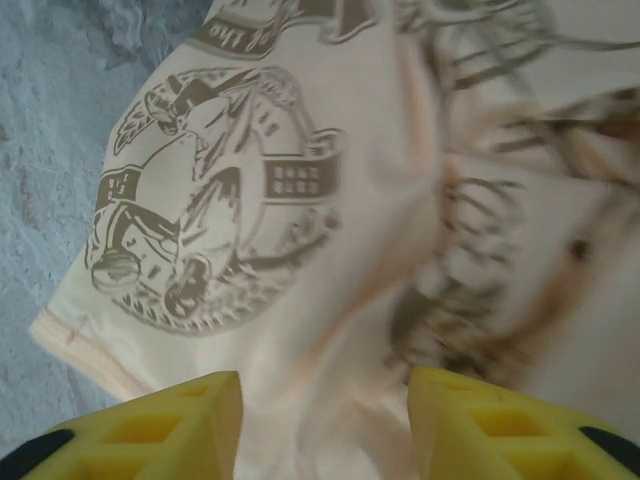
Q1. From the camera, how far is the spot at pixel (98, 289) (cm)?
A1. Depth: 15.6 centimetres.

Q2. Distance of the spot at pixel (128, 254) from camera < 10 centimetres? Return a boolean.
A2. false

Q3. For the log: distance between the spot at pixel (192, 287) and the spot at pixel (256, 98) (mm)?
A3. roughly 79 millimetres

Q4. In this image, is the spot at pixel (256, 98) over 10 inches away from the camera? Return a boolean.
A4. false

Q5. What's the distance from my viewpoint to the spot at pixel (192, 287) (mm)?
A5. Around 152 millimetres.

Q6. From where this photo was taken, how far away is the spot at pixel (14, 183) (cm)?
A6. Estimated at 20.1 centimetres.

